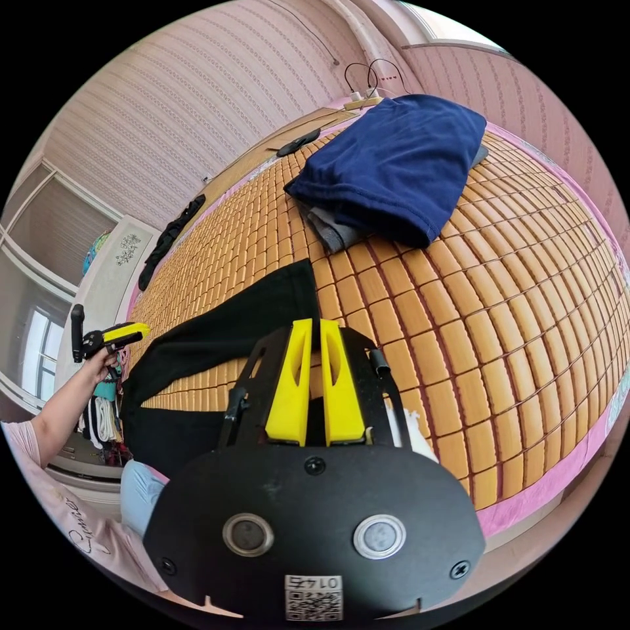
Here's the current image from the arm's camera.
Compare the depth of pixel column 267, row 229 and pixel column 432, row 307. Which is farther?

pixel column 267, row 229

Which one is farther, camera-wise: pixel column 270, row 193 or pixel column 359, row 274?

pixel column 270, row 193

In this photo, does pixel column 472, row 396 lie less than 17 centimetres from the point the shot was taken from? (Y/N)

Y

